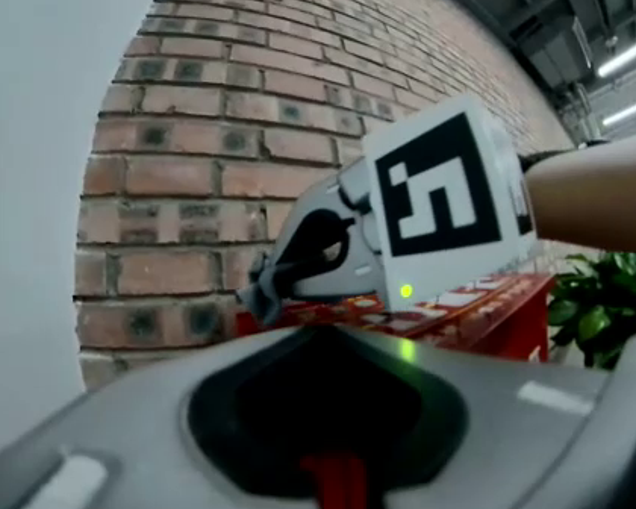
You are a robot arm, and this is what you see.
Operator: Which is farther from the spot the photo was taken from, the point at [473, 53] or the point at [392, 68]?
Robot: point at [473, 53]
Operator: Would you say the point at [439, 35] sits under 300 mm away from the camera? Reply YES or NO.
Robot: NO
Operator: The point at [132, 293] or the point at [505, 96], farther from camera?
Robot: point at [505, 96]
